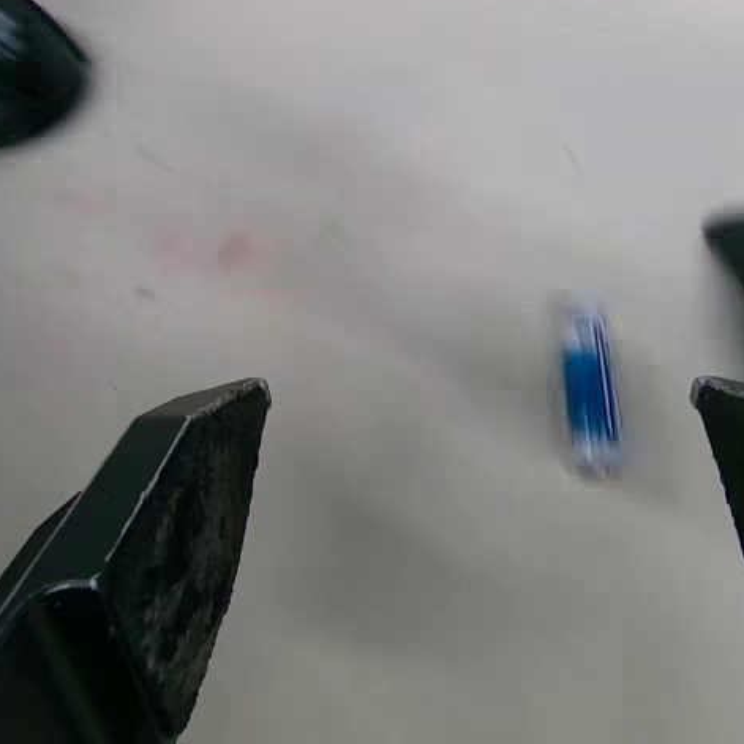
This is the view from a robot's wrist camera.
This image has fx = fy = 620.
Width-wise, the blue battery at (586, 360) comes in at 0.014 meters.
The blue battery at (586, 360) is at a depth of 0.167 meters.
